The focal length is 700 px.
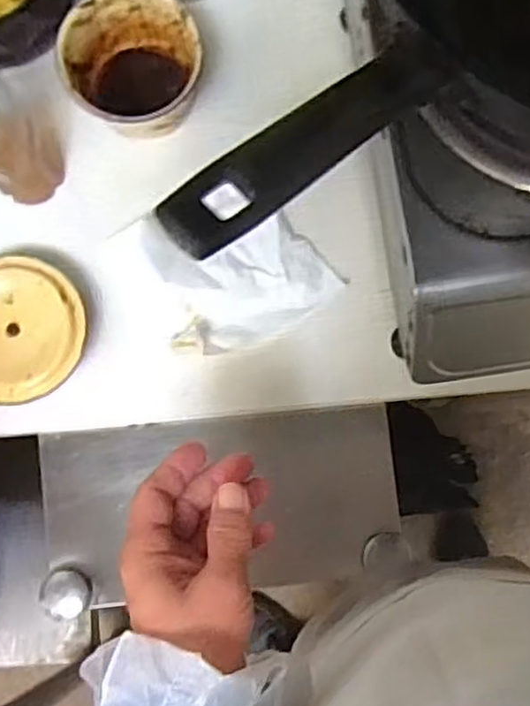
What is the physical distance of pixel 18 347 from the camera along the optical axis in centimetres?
57.8

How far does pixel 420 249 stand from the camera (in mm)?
479

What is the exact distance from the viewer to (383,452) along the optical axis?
1.881 ft

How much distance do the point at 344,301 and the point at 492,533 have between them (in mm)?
935

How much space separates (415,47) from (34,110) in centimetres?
30.6

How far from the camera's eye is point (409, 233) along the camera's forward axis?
1.568 feet

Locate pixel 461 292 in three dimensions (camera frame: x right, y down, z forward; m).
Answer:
(0.138, -0.039, 0.486)

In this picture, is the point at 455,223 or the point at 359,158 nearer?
the point at 455,223

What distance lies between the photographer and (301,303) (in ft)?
1.91

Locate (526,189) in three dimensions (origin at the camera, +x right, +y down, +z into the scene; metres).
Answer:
(0.179, -0.108, 0.480)

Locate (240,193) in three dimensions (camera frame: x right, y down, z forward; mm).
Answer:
(-8, -63, 299)

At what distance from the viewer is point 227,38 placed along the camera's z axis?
0.64m

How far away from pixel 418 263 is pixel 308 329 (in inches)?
5.05

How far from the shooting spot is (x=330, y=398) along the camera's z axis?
57.8 cm

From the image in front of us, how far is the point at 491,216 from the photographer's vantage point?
0.48 meters

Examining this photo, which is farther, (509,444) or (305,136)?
(509,444)

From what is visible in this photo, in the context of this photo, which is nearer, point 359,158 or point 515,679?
point 515,679

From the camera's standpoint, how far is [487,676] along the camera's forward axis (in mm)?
254

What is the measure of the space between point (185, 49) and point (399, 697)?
519mm

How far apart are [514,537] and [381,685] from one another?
117.4cm

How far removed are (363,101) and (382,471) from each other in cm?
32.3

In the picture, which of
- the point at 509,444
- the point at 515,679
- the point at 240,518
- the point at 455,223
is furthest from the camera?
the point at 509,444

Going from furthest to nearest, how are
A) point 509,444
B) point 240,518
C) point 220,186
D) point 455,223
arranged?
1. point 509,444
2. point 455,223
3. point 240,518
4. point 220,186
